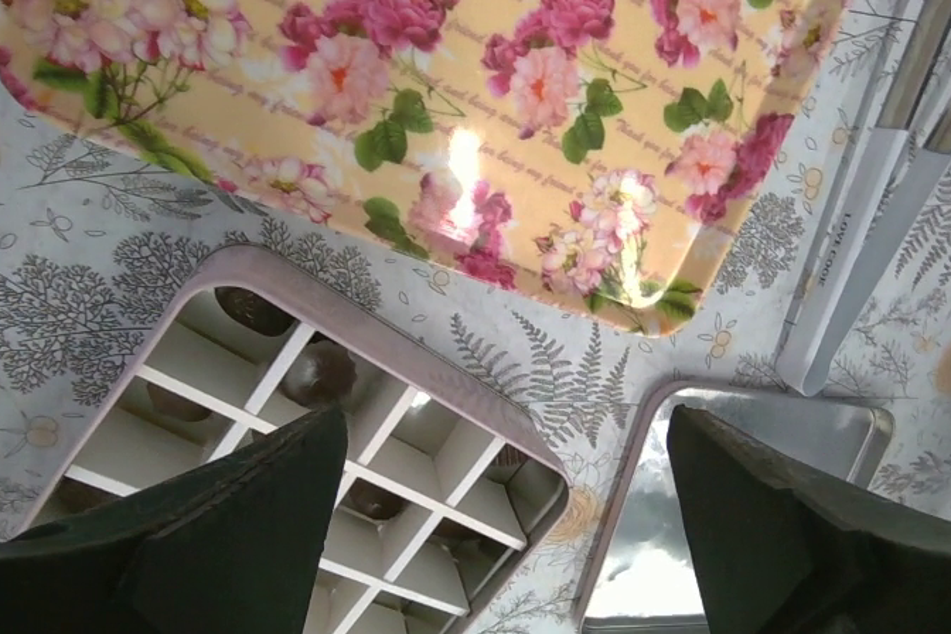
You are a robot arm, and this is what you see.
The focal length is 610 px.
Hey, is the metal tray near 640,597 within 200mm of your fingertips right now? no
Is the floral tray near 541,140 to your left, gripper-wise? no
tcp to the floral tray near 541,140 along the approach axis, how far
Give it in mm. 158
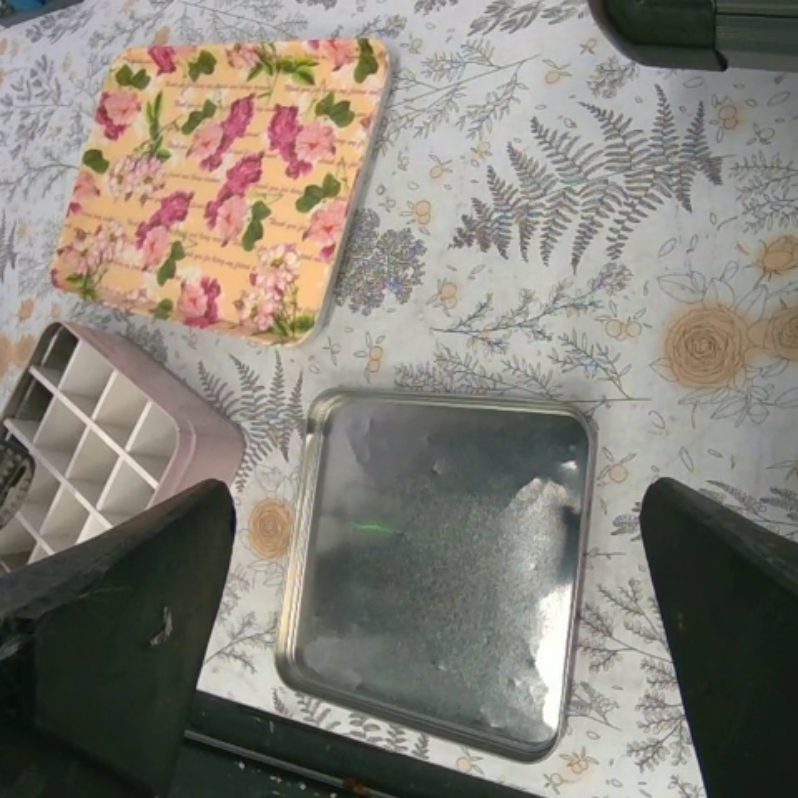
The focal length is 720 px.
Hey, is the metal tray near 446,477 within 200mm of your fingertips right now? no
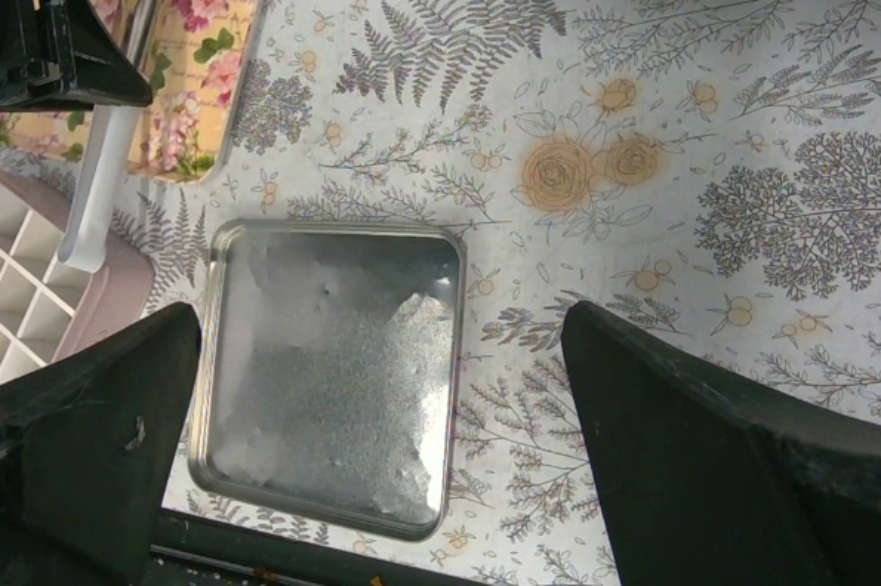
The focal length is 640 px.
Hey, is the pink gridded box near 0,312 within 300mm of your fingertips right now? no
